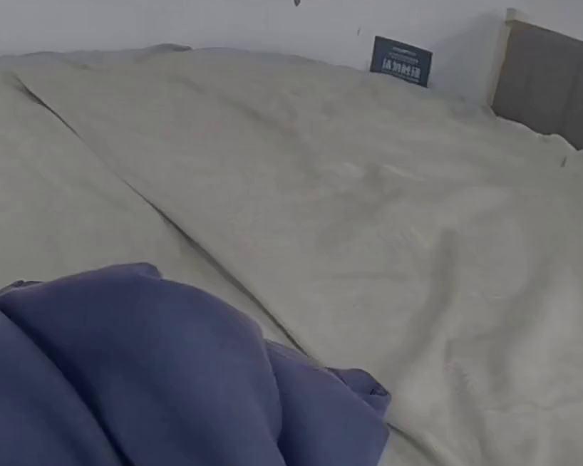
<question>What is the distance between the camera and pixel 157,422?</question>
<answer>9.4 cm</answer>
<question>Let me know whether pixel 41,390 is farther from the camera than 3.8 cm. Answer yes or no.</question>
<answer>yes</answer>
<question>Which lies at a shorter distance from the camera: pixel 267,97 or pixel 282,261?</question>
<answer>pixel 282,261</answer>
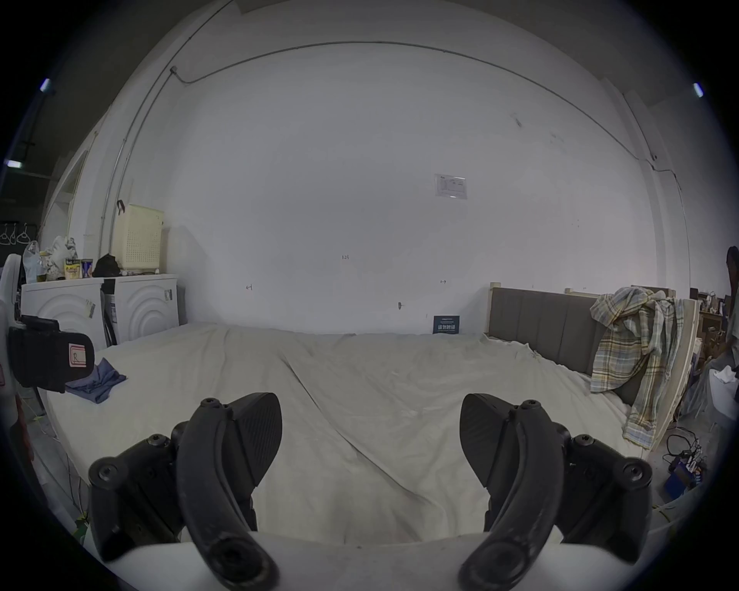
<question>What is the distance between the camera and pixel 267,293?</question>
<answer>131.1 cm</answer>
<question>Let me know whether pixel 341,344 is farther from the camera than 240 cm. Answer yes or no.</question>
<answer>no</answer>
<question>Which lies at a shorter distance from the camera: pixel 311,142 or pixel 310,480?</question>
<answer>pixel 310,480</answer>
